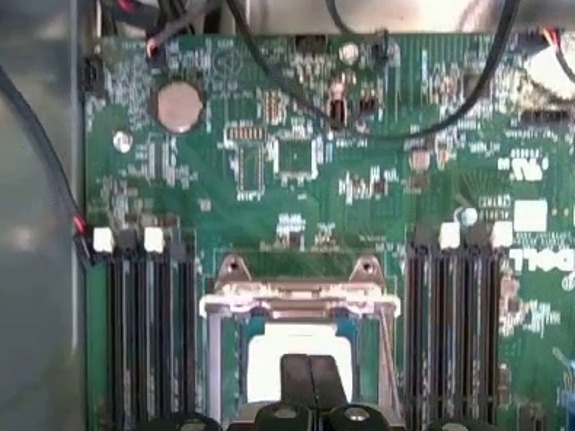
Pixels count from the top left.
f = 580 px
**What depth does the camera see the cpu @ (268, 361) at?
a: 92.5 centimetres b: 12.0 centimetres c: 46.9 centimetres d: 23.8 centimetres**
d

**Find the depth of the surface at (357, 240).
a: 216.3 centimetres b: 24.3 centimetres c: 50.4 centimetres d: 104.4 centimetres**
b

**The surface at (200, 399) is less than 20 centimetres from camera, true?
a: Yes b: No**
b

